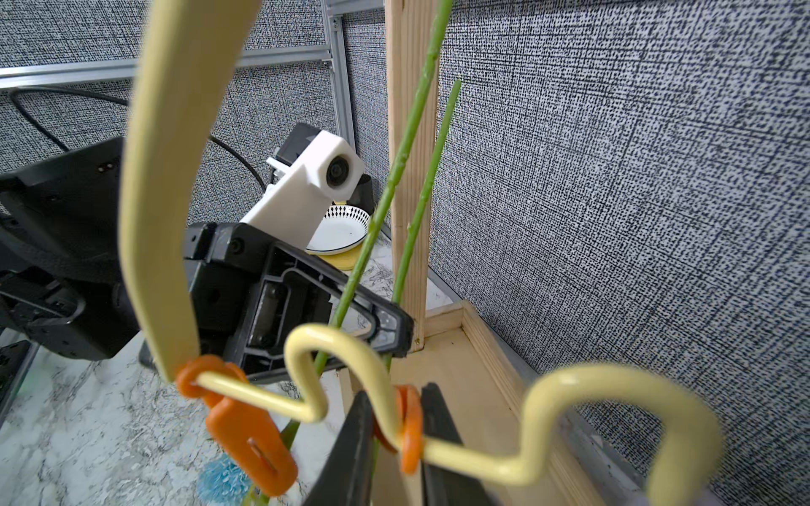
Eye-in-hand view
Input: How far should you strafe to line up with the orange clip located at x=409, y=403? (Unit: cm) Just the number. Count right as positive.
Output: +0.3
Input: What vertical correction in the tool frame aligns the tool tip with the orange clip located at x=409, y=403? (Unit: cm) Just the number. Positive means down.
Output: -1.7
